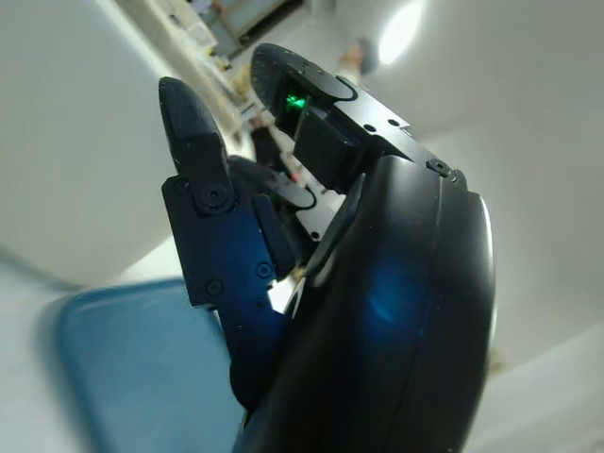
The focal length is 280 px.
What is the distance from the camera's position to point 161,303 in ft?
0.979

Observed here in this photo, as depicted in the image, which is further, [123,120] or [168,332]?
[168,332]

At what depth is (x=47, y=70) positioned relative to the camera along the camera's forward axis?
0.153m

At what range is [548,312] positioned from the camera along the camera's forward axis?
3.125m

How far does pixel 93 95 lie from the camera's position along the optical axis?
0.164 meters

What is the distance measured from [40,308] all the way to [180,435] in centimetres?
14.8

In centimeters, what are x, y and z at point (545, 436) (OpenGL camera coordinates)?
(276.8, -235.4, -295.3)

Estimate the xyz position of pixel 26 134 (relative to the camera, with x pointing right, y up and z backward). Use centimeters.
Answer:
(-16.1, 5.3, -16.9)

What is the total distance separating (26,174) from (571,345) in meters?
4.498

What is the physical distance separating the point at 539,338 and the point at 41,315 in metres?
4.358

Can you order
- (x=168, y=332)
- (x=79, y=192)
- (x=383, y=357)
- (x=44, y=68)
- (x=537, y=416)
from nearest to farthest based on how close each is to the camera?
(x=383, y=357) → (x=44, y=68) → (x=79, y=192) → (x=168, y=332) → (x=537, y=416)

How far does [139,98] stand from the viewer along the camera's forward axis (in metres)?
0.168

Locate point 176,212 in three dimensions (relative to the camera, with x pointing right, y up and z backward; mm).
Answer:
(-32, 2, -78)

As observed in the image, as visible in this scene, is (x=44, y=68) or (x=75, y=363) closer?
(x=44, y=68)

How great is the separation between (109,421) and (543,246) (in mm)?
4169

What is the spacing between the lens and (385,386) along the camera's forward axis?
50mm

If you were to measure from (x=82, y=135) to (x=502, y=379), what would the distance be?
4385mm

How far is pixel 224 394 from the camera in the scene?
299 mm

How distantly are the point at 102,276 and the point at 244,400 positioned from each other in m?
0.232

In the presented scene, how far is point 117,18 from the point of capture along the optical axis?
5.75 inches

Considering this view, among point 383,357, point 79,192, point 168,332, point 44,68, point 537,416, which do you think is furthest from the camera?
point 537,416

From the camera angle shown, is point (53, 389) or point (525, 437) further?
point (525, 437)

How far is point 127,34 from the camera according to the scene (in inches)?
5.92
